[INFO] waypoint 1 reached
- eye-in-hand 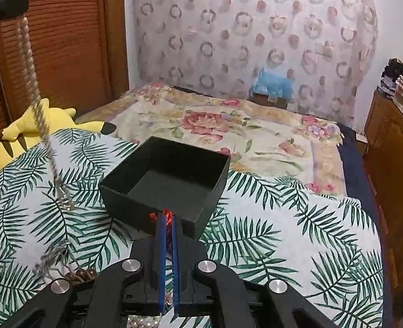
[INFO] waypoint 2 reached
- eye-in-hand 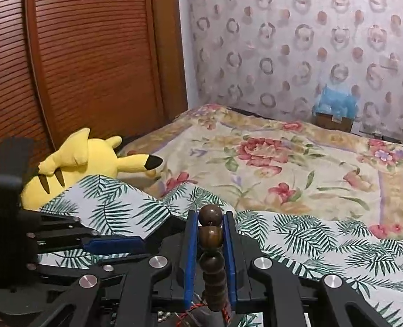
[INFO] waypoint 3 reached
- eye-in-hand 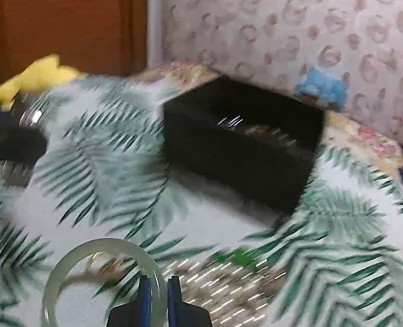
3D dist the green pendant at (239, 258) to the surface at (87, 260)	0.10 m.
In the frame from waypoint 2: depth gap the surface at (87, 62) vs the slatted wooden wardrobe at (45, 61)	0.18 m.
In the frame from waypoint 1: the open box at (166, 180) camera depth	0.35 m.
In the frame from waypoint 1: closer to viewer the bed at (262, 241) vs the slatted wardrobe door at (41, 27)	The bed.
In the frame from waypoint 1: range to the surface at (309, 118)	1.30 m.
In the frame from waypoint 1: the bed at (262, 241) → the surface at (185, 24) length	2.10 m.
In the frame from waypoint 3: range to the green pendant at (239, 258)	0.16 m.
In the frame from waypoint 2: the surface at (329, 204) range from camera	0.69 m.
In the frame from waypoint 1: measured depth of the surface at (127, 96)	1.35 m.
